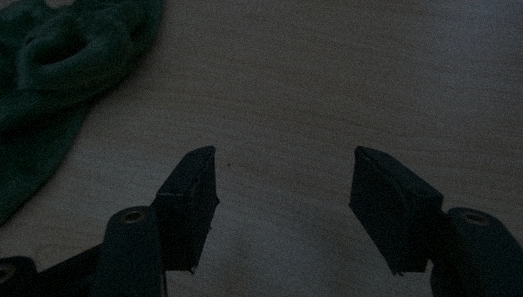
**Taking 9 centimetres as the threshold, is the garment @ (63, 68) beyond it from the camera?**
yes

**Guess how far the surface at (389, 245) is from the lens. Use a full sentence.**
The depth of the surface at (389, 245) is 7.7 centimetres.

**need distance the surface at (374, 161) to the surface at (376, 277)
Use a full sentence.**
From the surface at (374, 161) to the surface at (376, 277) it is 5.7 centimetres.

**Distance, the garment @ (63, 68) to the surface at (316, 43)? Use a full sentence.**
The distance of the garment @ (63, 68) from the surface at (316, 43) is about 17.0 centimetres.

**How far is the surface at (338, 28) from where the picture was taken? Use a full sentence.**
The camera is separated from the surface at (338, 28) by 21.9 centimetres.

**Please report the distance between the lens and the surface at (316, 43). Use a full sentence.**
The z-distance from the camera to the surface at (316, 43) is 20.8 centimetres.

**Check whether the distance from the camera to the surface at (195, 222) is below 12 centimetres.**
yes

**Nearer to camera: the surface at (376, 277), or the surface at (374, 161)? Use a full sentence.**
Of the surface at (376, 277) and the surface at (374, 161), the shallower in depth is the surface at (374, 161).

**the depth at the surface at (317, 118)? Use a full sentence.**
The surface at (317, 118) is at a depth of 16.4 centimetres.

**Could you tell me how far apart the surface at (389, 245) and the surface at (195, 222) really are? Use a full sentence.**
A string stretched from the surface at (389, 245) to the surface at (195, 222) would measure 5.6 centimetres.

